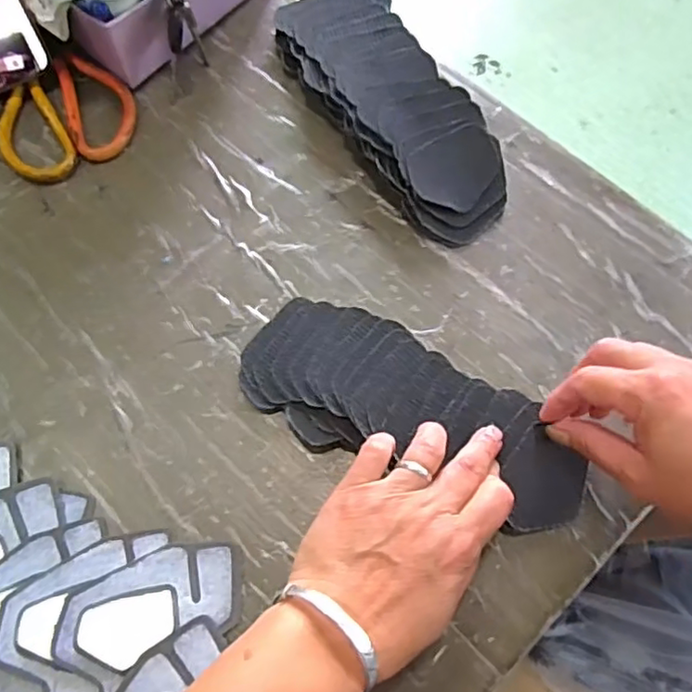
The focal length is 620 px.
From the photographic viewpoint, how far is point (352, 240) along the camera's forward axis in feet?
1.44

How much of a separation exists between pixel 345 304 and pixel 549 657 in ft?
2.67

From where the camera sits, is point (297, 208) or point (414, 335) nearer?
point (414, 335)

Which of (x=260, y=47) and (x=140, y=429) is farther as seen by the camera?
(x=260, y=47)

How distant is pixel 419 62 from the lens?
1.511 ft

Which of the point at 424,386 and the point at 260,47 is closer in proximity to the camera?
the point at 424,386

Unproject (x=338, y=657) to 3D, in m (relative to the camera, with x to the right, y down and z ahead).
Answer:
(-0.004, 0.138, 0.269)

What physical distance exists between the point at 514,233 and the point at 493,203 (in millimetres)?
25

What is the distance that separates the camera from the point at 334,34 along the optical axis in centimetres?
47.0

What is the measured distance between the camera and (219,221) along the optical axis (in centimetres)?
44.3

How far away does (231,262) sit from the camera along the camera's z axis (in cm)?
43.2

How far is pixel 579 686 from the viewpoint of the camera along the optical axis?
98.9 cm

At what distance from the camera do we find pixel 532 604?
0.36 m

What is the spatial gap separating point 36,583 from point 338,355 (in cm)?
22.3

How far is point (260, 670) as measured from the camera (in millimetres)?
253

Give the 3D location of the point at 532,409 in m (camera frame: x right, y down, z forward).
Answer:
(0.112, 0.039, 0.386)

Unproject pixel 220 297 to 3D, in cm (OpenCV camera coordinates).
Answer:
(-8.8, -3.3, 42.2)

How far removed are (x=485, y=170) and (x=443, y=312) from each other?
103 mm

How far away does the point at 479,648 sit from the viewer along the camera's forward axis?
13.62 inches

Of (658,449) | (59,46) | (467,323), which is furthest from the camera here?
(59,46)

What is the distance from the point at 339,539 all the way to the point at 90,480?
0.17 meters

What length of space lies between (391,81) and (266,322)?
0.639 feet

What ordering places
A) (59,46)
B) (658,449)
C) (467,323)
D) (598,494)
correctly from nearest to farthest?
(658,449), (598,494), (467,323), (59,46)
